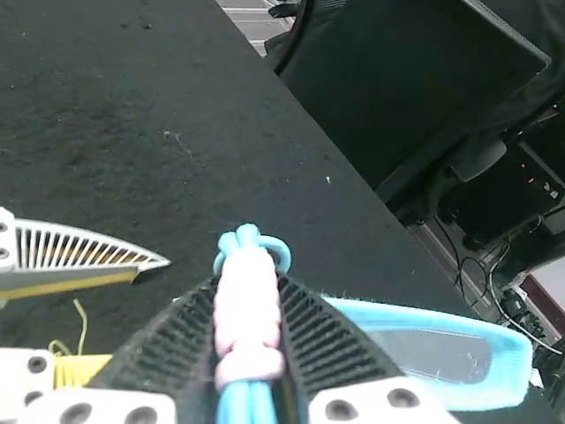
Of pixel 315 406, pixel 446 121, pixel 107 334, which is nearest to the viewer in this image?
pixel 315 406

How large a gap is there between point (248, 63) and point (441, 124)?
337 millimetres

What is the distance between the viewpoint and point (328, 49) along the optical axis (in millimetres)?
715

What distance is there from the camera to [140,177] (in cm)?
36.4

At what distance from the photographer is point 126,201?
1.136 ft

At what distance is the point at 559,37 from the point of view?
0.577 metres

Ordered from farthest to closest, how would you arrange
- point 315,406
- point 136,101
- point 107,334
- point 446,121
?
point 446,121 > point 136,101 > point 107,334 > point 315,406

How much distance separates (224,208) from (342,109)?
1.432 feet

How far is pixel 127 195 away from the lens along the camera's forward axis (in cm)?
34.9

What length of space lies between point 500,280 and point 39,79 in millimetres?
1719

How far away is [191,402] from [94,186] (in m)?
0.300

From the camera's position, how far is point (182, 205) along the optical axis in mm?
366

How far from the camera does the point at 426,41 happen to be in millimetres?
609

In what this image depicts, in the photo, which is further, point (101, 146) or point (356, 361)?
point (101, 146)

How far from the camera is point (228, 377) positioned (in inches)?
3.53

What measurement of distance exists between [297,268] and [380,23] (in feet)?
1.504

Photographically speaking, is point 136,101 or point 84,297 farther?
point 136,101

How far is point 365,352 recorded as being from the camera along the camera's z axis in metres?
0.089

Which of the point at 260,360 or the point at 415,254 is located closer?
the point at 260,360

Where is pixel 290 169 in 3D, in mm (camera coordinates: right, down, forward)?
(15, -43, 445)

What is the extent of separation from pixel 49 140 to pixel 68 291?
13.8 cm

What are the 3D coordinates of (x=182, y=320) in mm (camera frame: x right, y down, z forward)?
(-24, 28, 99)

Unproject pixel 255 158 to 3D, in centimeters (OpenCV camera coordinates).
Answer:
(-2.4, -5.4, 43.2)
